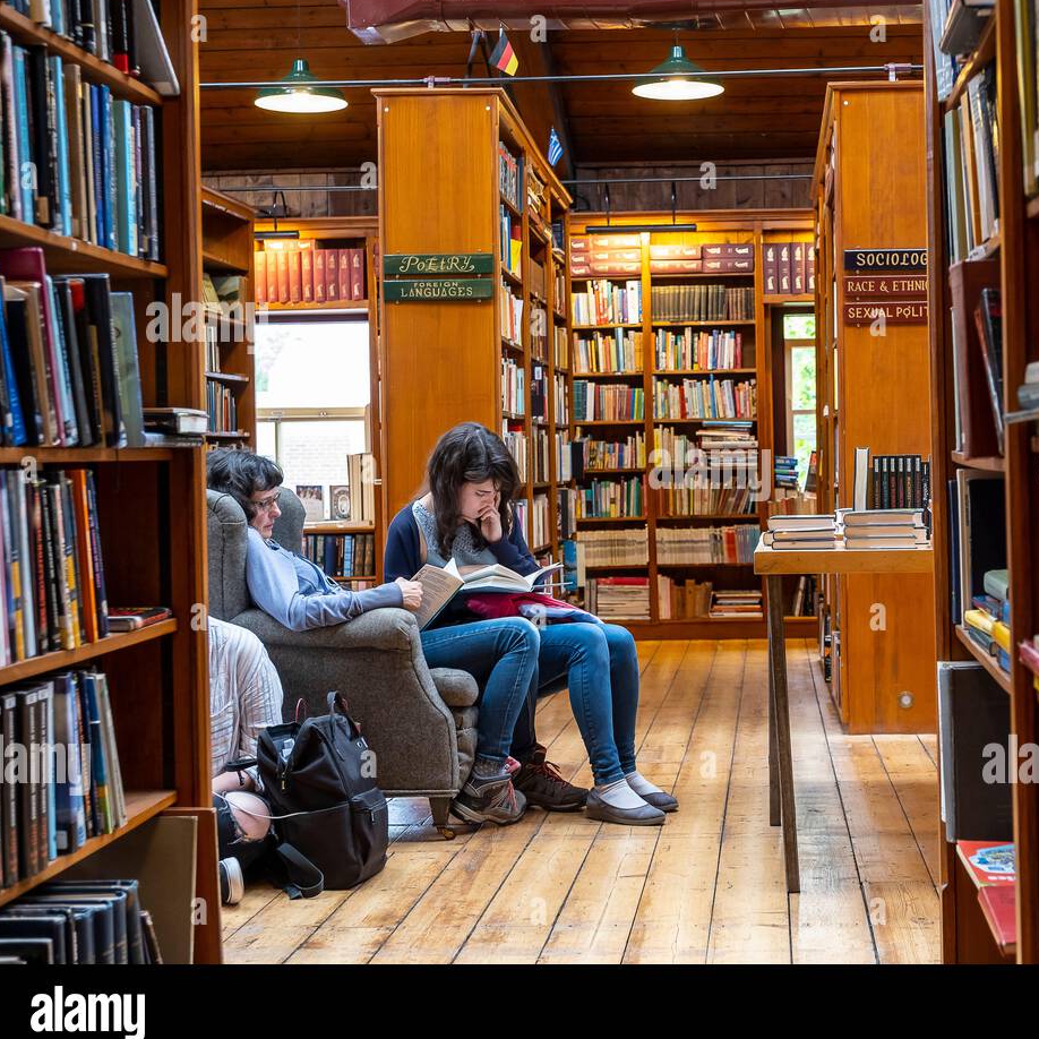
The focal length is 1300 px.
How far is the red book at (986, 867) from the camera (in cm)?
221.3
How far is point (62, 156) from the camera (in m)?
2.078
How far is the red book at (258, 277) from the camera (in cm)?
833.6
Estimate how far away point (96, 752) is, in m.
2.168
